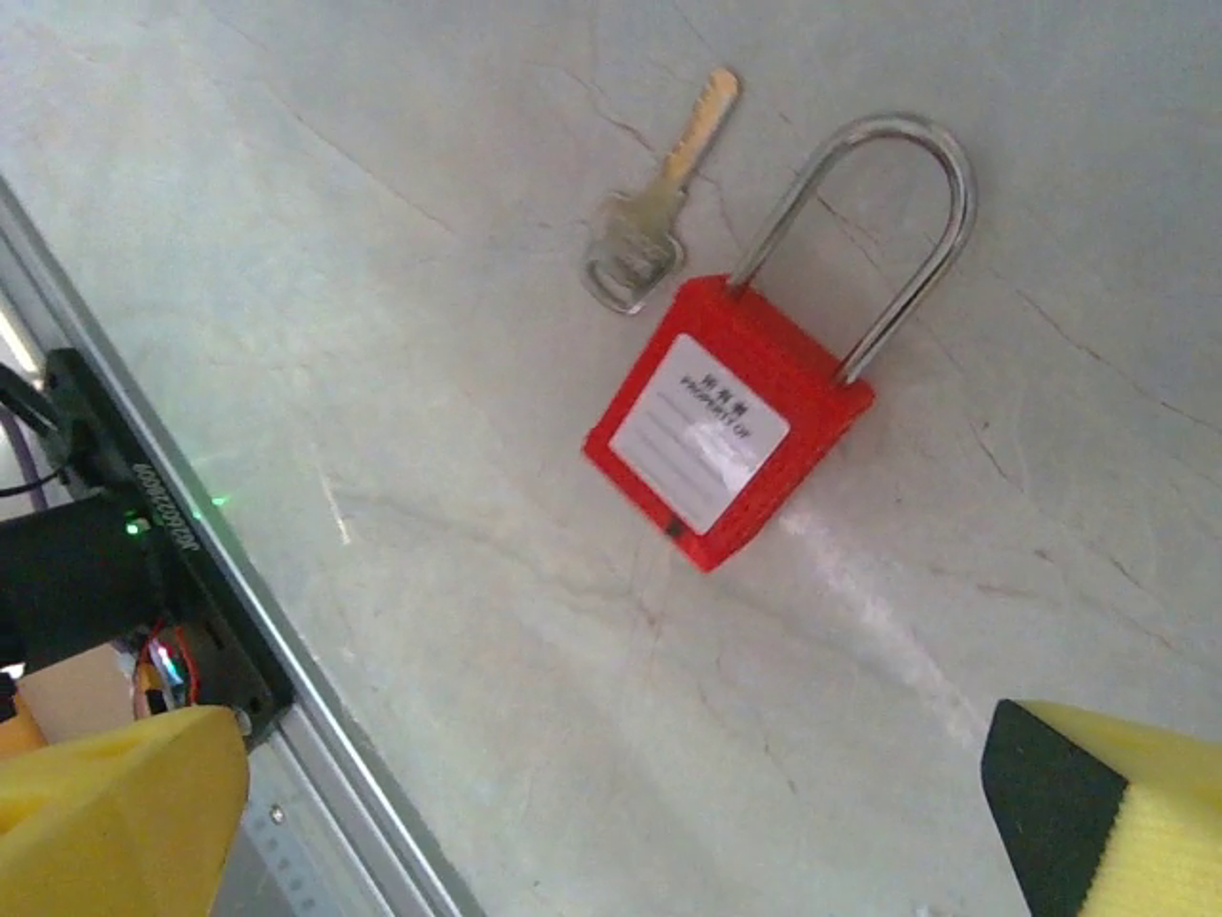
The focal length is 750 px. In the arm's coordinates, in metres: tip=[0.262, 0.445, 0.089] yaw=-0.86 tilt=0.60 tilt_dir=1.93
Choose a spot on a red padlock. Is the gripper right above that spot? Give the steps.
Red padlock: at (726, 449)
Going straight down, the gripper lands at: (817, 544)
Gap right in the image ≈ -0.012 m
Gap up in the image ≈ 0.023 m
Image right, in the arm's axes = (cos(yaw), sin(yaw)) = (cos(-0.86), sin(-0.86)) = (0.652, -0.758)
Image up, in the arm's axes = (-sin(yaw), cos(yaw)) = (0.758, 0.652)
Move = gap right × image right + gap up × image up = -0.012 × (0.652, -0.758) + 0.023 × (0.758, 0.652) = (0.010, 0.024) m
Goal = tip + move = (0.262, 0.445) + (0.010, 0.024) = (0.272, 0.469) m
Length of the move = √(0.010² + 0.024²) = 0.026 m
Lined up (within 0.02 m)? 0.026 ≥ 0.02, so no
